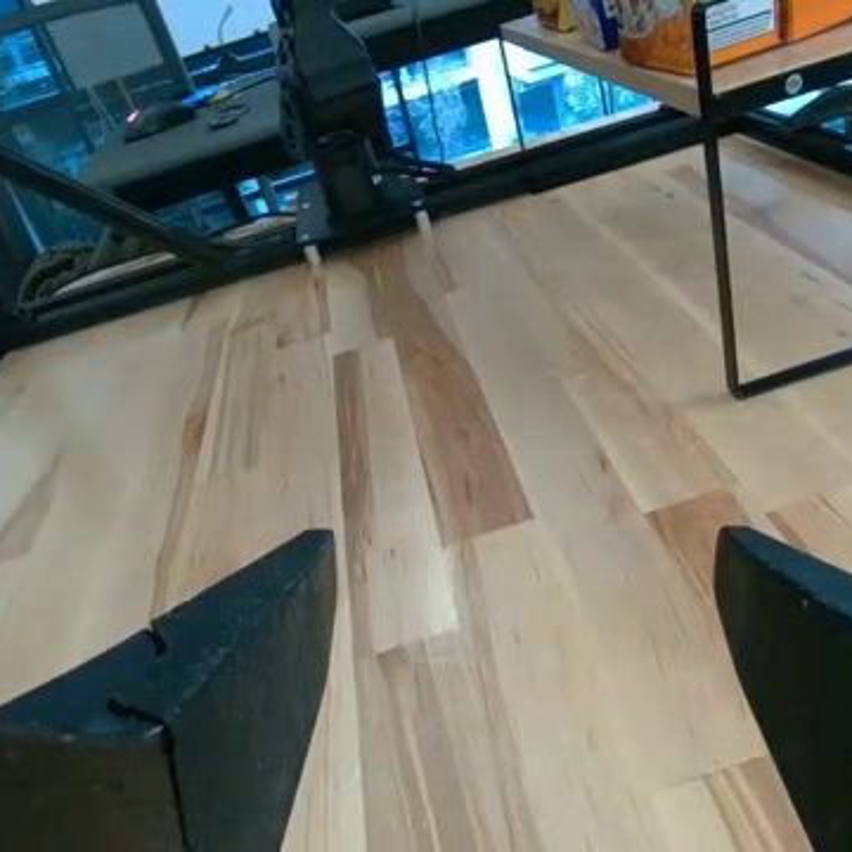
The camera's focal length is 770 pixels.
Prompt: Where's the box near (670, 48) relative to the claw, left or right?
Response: right

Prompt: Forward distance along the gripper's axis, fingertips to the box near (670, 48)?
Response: That'd be 0.284 m.

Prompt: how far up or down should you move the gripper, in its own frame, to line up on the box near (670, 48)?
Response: Move 0.095 m up.

